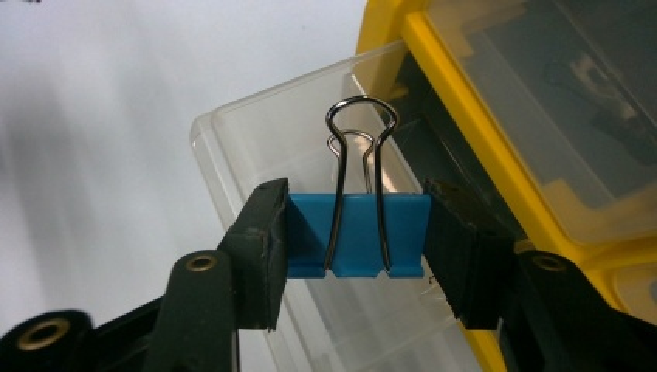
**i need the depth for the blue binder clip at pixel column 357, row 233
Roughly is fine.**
8 cm.

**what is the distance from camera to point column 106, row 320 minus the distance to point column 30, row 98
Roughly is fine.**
-5 cm.

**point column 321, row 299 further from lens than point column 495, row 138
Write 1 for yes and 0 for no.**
1

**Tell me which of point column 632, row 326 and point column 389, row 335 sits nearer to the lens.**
Point column 632, row 326.

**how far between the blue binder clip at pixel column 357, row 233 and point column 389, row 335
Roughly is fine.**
16 cm.

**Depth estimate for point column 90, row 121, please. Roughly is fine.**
25 cm.

